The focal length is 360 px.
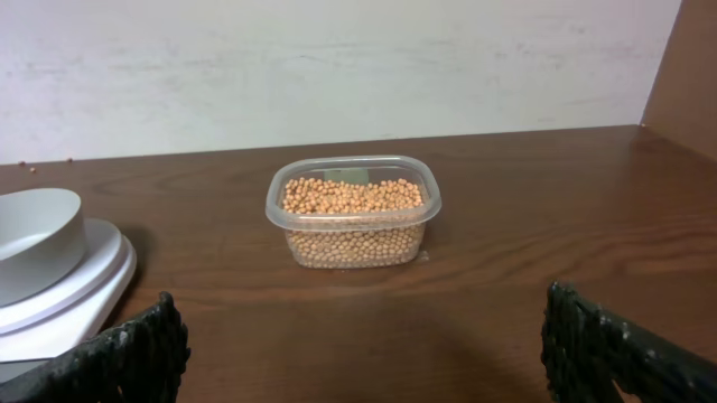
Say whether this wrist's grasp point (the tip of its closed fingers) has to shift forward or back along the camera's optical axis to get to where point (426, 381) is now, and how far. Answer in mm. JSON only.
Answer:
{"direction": "forward", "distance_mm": 158}

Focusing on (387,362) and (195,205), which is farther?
(195,205)

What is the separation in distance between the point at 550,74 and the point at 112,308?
66.6 centimetres

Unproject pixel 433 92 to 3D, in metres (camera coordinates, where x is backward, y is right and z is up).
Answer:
(-0.587, 0.126, 0.173)

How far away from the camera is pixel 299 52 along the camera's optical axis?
1.765ft

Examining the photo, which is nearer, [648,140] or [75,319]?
[75,319]

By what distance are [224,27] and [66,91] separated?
10.27 inches

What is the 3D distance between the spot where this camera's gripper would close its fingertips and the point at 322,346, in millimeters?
203

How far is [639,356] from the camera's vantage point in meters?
0.061

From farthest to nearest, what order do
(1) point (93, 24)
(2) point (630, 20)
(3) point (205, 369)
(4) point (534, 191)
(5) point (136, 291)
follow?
(2) point (630, 20)
(1) point (93, 24)
(4) point (534, 191)
(5) point (136, 291)
(3) point (205, 369)

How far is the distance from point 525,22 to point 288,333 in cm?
54.8

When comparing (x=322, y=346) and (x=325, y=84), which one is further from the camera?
(x=325, y=84)

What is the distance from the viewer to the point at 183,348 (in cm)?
9.7

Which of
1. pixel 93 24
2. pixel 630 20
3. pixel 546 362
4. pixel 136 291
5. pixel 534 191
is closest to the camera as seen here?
pixel 546 362

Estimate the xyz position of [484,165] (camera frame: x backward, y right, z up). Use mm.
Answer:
(-529, 189, 50)

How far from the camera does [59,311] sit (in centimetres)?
28.3

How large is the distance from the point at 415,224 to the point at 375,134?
0.332 m

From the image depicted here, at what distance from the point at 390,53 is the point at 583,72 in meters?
0.324

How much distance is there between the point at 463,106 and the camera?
0.603 metres

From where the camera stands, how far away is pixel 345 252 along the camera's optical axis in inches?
13.05

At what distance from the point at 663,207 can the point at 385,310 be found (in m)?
0.362

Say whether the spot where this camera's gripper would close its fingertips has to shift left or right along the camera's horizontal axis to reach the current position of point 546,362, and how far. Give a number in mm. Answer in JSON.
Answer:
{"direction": "right", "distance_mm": 48}

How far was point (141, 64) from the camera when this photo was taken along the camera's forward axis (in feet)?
1.732

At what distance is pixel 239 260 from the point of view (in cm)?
37.1

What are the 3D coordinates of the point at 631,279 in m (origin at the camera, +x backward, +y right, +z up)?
(-0.326, 0.250, -0.072)

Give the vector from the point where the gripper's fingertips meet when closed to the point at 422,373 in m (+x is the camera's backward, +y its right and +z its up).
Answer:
(-0.163, 0.049, -0.089)

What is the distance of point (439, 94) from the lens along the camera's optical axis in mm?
590
